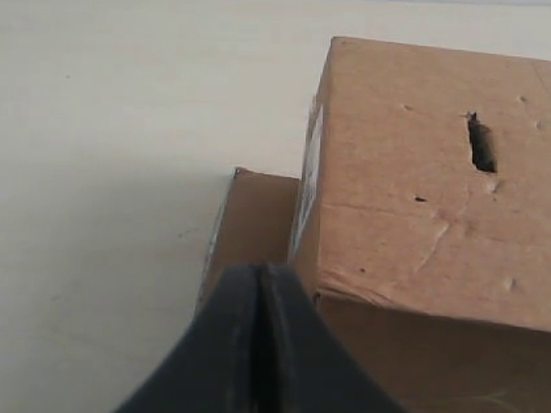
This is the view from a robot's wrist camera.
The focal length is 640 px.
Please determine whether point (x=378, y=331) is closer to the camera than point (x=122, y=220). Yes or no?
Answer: Yes
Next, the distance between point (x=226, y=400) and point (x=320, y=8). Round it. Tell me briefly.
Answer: Somewhere around 61 centimetres.
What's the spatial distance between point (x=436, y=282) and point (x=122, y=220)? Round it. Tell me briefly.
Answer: Looks like 22 centimetres.
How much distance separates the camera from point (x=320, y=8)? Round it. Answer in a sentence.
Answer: Its depth is about 64 centimetres.
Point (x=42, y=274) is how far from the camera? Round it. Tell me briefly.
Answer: About 35 centimetres from the camera.
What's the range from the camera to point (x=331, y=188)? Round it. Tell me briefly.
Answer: 26 centimetres.
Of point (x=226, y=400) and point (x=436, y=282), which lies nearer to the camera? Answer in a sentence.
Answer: The nearer one is point (x=226, y=400).
